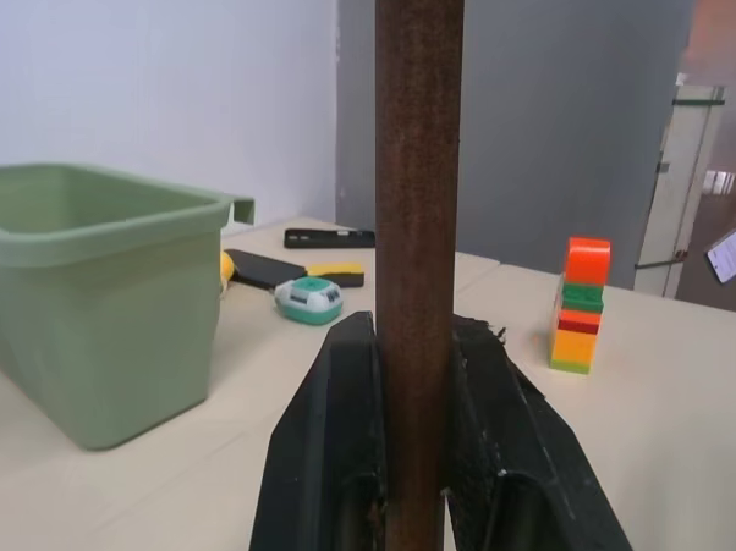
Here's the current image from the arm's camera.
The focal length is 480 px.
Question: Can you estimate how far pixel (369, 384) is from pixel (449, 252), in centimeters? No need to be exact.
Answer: 2

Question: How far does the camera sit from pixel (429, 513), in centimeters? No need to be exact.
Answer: 8

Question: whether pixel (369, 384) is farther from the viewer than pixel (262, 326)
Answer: no

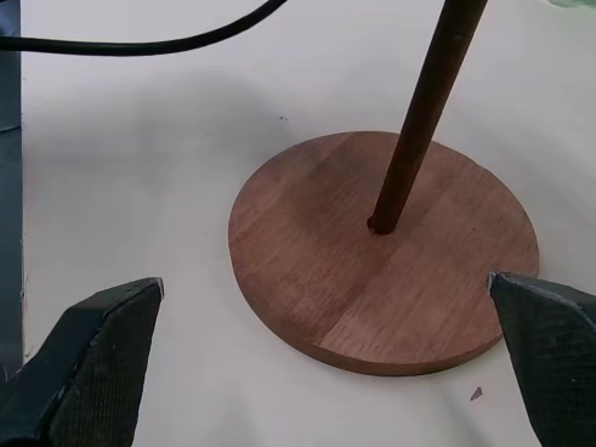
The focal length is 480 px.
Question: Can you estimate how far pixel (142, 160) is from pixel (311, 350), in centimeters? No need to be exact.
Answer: 15

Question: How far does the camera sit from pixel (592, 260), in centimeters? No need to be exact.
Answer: 22

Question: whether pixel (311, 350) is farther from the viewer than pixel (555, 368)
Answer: yes

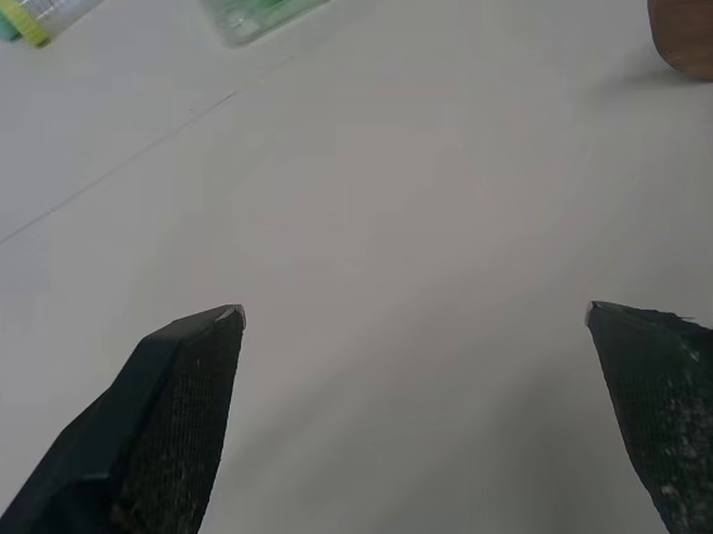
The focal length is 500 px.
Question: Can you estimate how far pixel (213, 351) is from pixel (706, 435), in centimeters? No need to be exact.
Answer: 7

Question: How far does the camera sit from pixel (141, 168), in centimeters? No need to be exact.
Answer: 25

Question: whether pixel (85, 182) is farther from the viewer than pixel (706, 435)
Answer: yes

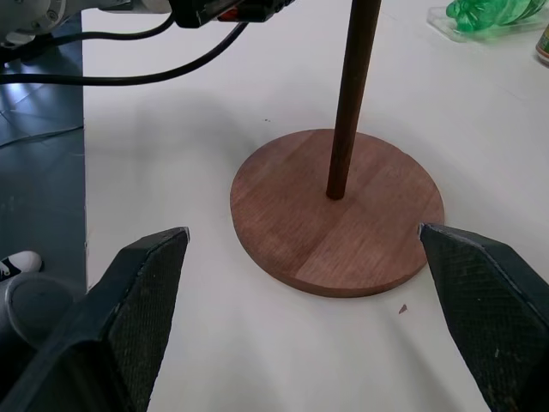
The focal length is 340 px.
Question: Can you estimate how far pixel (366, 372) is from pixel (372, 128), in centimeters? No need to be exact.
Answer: 19

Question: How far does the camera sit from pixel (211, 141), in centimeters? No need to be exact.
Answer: 28

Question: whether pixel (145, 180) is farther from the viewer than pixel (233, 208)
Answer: yes

